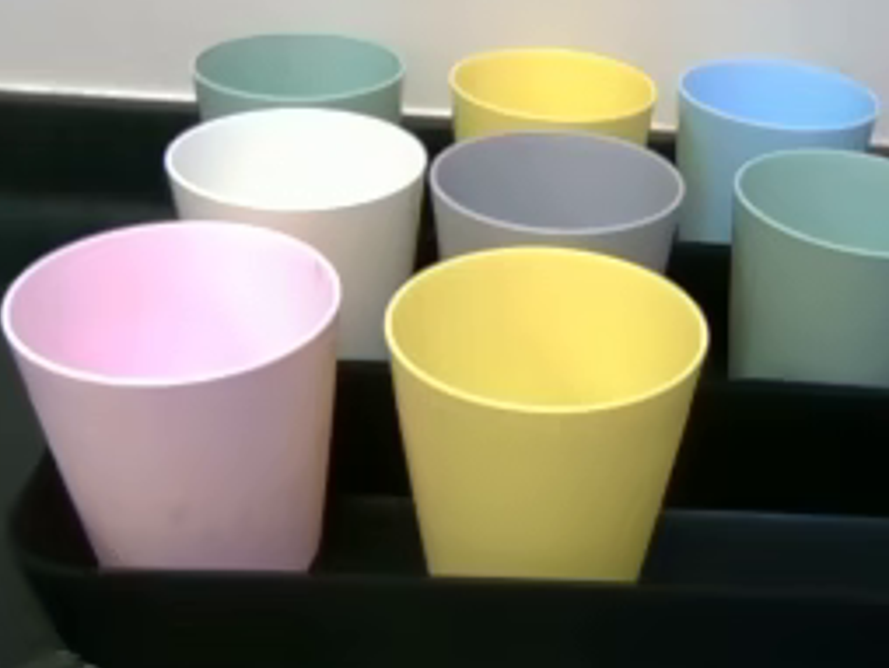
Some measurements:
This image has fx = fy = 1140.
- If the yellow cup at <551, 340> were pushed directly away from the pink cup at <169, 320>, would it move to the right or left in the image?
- right
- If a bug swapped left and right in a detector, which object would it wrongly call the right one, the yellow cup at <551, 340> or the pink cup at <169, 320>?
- the pink cup
